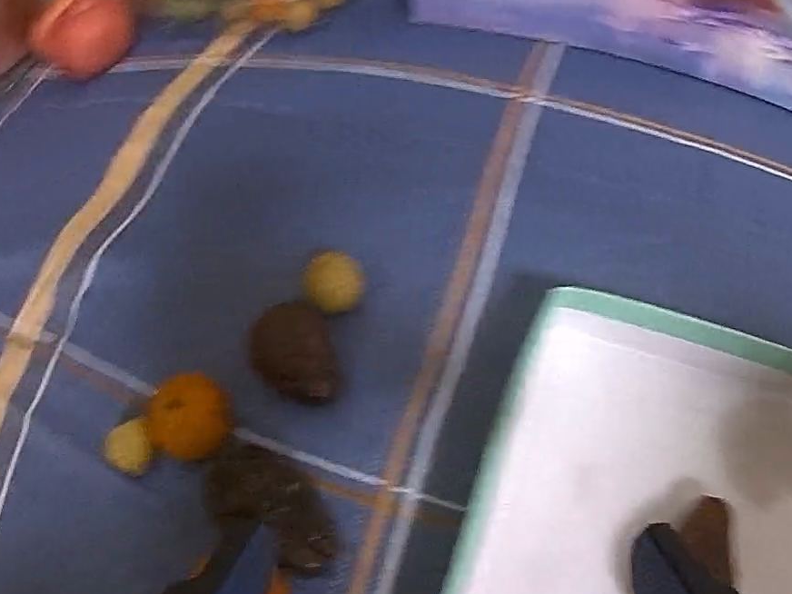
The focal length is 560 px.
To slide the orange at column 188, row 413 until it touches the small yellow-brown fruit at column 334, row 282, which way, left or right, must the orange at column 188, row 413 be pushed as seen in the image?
right
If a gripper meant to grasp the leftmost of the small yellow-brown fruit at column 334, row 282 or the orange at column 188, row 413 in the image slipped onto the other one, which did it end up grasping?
the small yellow-brown fruit
